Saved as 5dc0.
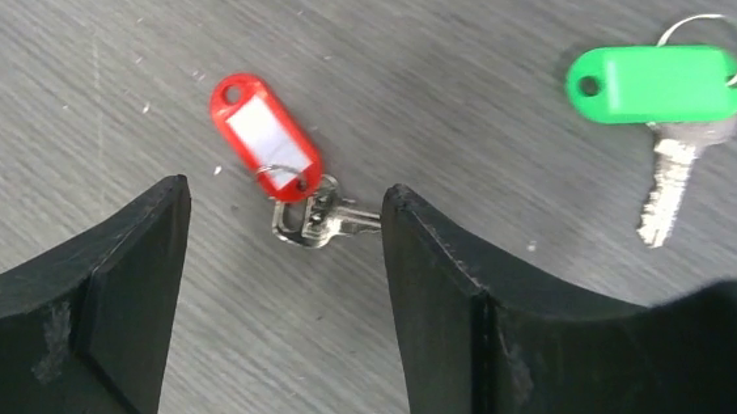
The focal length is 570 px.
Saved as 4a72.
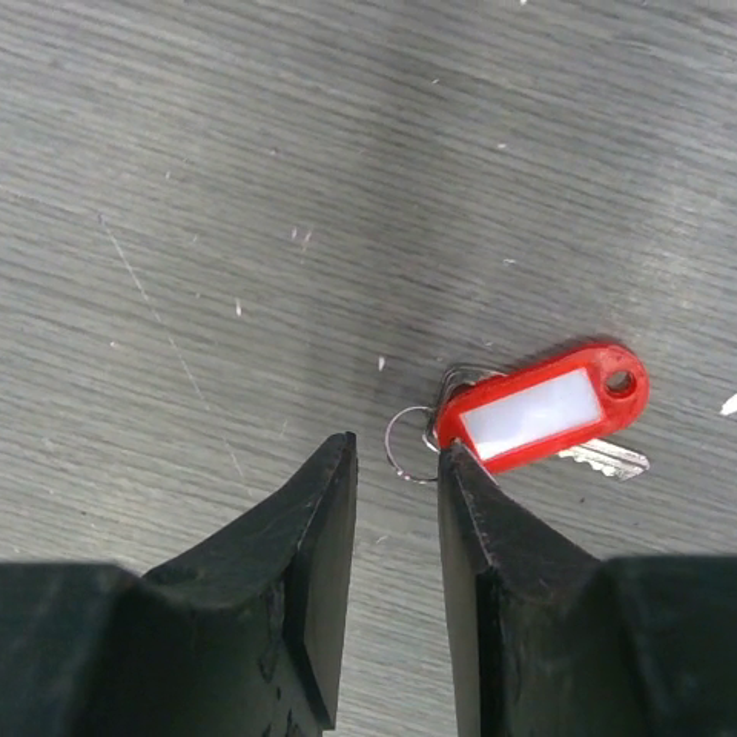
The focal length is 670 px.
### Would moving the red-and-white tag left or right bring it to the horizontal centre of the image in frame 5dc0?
right

